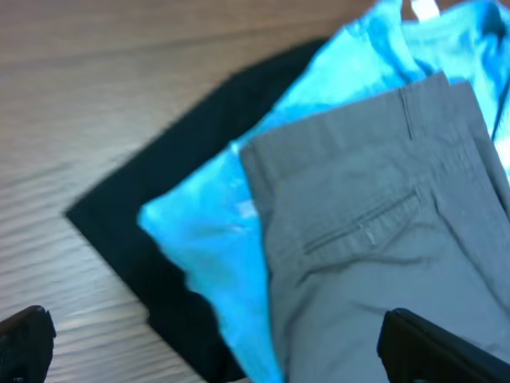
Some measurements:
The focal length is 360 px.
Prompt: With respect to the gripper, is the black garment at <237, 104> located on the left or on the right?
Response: Right

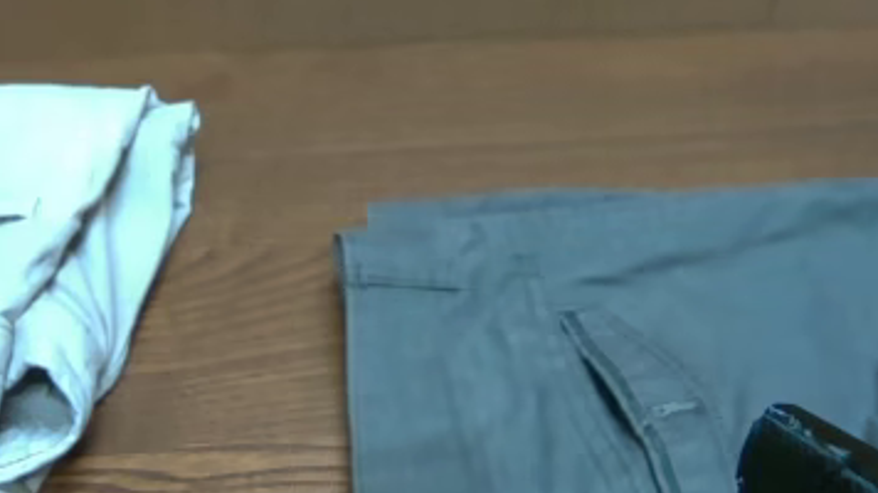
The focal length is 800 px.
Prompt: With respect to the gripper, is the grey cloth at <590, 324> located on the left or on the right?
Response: Right

